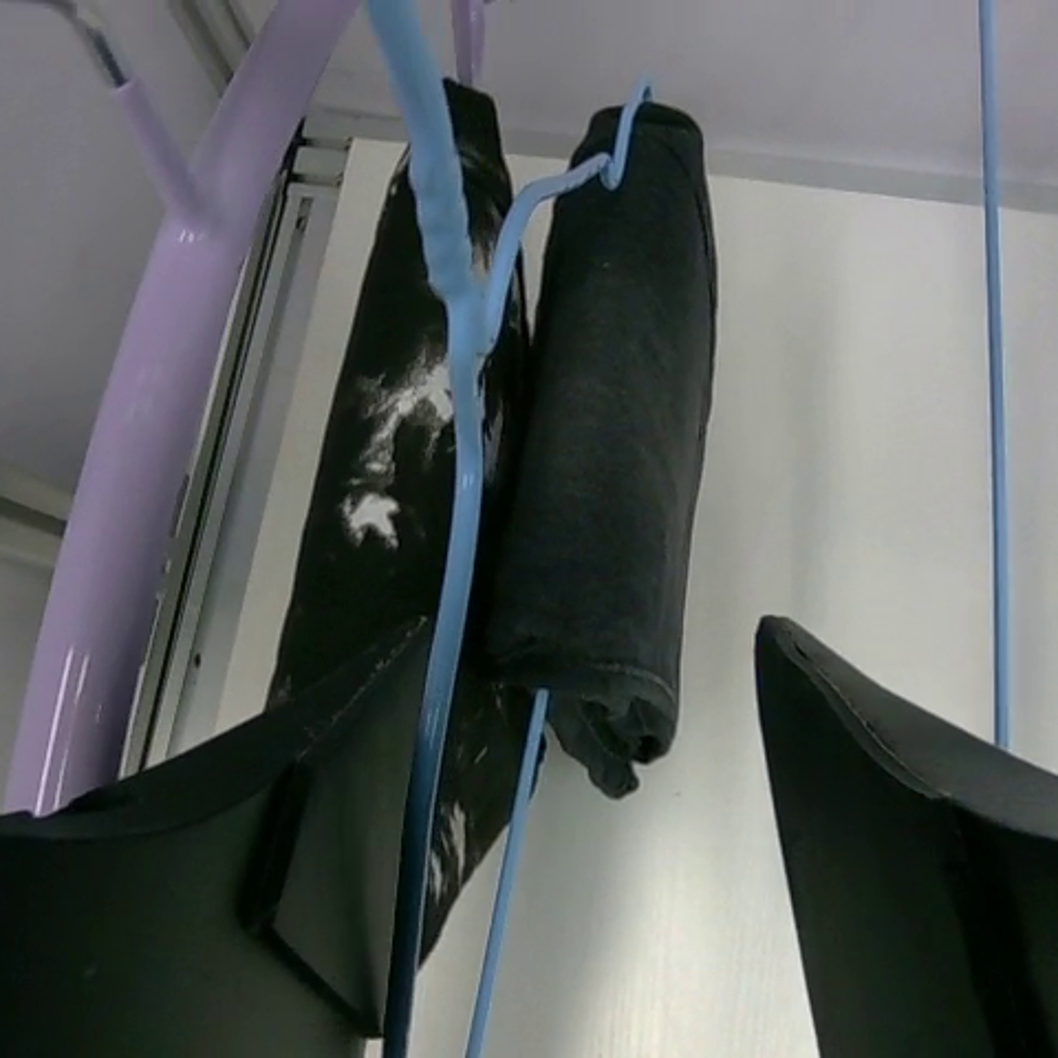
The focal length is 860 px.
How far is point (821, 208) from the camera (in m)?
0.578
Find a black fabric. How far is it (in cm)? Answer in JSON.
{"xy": [591, 571], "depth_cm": 23.3}
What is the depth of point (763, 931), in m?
0.463
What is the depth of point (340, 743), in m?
0.093
